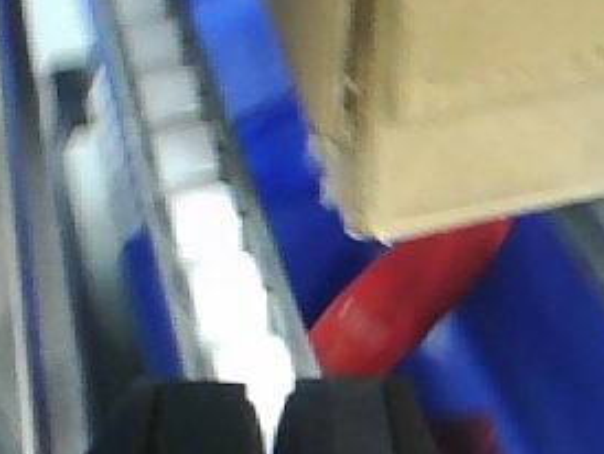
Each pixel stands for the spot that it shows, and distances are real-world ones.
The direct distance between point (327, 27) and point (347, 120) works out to 2.9 centimetres.
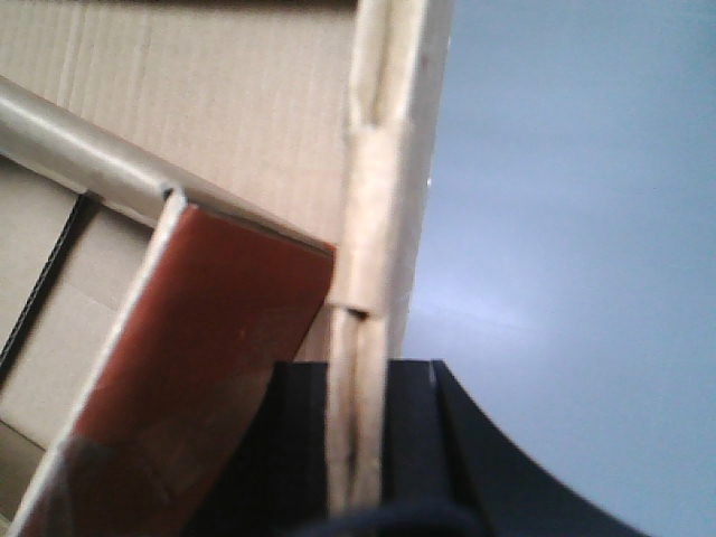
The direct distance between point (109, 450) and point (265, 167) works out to 16.7 centimetres.
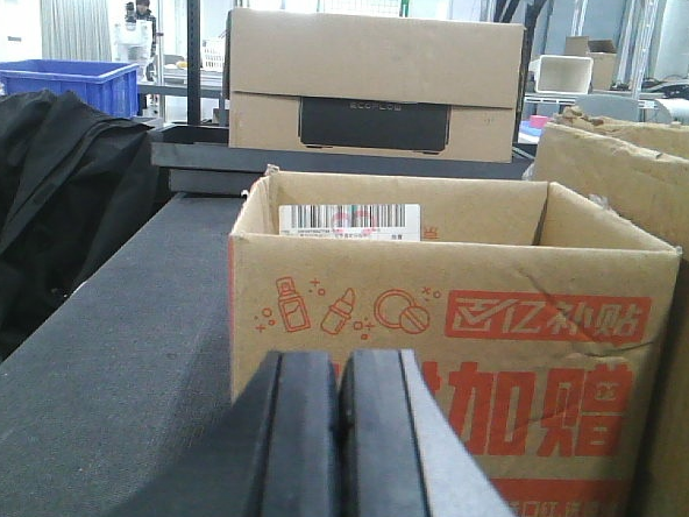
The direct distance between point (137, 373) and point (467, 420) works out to 26.3 centimetres.
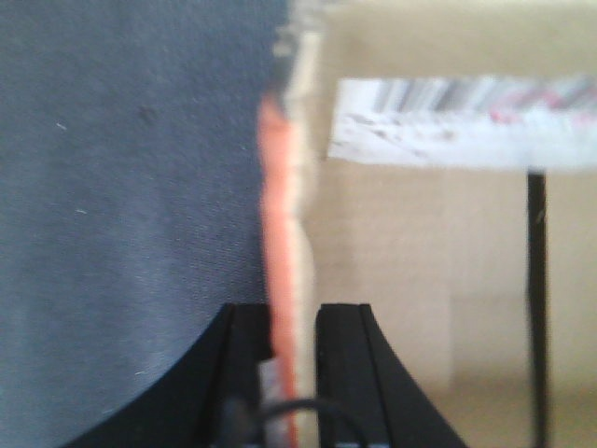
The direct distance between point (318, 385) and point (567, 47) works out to 8.4 centimetres.
